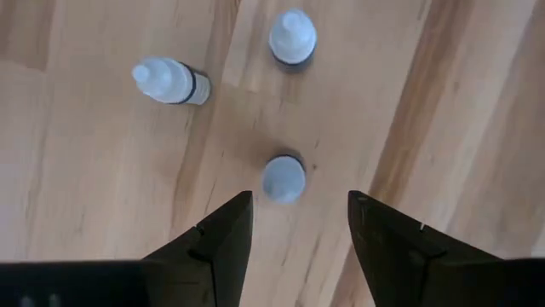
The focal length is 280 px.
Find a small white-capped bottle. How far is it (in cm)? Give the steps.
Position in the image: (283, 178)
Opposite edges: (262, 178), (305, 178)
Span in the image = 305 - 262 = 43 px
Actual span ~ 1.7 cm
Distance from the camera = focal length * actual span / span in the image = 280 * 1.7 / 43 = 11.1 cm
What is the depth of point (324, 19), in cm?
13.1
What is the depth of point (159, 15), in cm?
13.6
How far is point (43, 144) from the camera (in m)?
0.150
